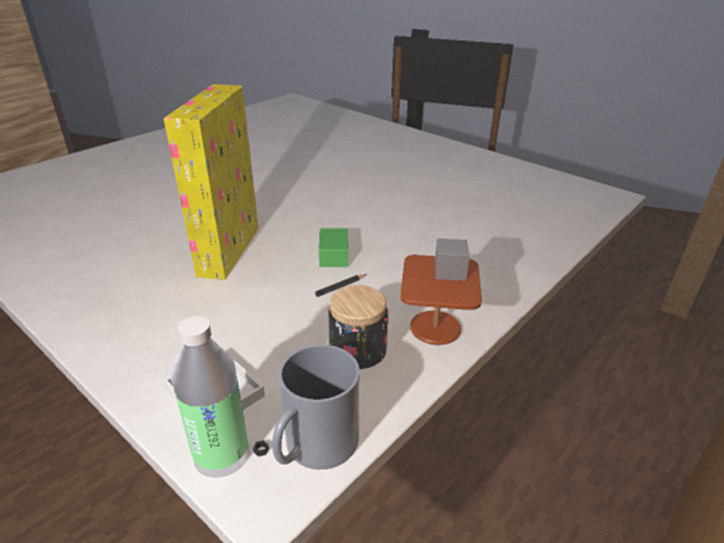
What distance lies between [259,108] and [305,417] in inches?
53.83

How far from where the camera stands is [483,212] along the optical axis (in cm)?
115.3

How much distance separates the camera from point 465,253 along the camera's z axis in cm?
75.0

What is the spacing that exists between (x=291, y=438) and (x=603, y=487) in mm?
1115

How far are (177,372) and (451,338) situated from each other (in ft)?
1.350

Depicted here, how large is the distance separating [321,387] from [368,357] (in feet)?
0.325

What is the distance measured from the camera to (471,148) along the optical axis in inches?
57.47

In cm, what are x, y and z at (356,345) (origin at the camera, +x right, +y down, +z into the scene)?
(-0.7, 10.0, 72.1)

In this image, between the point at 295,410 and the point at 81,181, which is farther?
the point at 81,181

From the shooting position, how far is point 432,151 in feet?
4.730

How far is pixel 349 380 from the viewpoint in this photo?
2.081ft

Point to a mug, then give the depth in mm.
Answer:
(318, 421), 571 mm

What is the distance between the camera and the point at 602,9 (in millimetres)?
2339

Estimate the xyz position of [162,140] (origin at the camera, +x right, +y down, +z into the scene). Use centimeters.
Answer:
(-54.7, -35.9, 148.6)

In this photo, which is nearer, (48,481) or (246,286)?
(246,286)

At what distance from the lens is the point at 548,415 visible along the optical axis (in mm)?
1585

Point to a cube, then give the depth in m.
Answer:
(451, 259), 0.753 m

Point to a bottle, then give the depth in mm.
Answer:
(209, 401), 541 mm

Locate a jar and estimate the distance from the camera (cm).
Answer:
(360, 323), 70.5 cm

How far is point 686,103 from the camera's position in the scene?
2437 millimetres

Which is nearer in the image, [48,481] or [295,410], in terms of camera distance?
[295,410]
